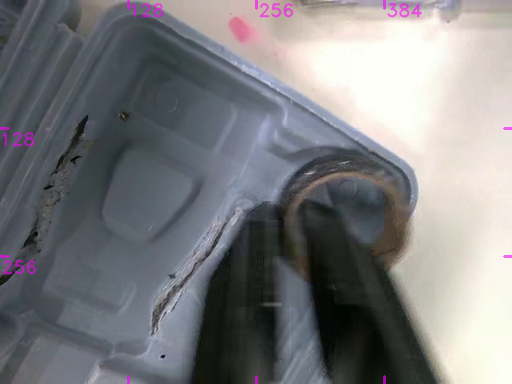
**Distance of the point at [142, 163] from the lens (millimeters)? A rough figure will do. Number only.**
112

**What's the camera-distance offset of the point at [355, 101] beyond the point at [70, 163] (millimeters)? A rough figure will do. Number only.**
23

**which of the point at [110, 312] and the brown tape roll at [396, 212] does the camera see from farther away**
point at [110, 312]

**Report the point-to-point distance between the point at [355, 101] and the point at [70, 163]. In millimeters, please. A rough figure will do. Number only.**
105

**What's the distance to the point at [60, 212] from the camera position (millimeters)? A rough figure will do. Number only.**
105

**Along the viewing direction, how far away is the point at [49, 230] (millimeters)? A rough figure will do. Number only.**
104

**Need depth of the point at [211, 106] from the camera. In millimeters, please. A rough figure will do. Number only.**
111

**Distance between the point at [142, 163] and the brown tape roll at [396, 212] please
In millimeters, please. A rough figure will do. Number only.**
88

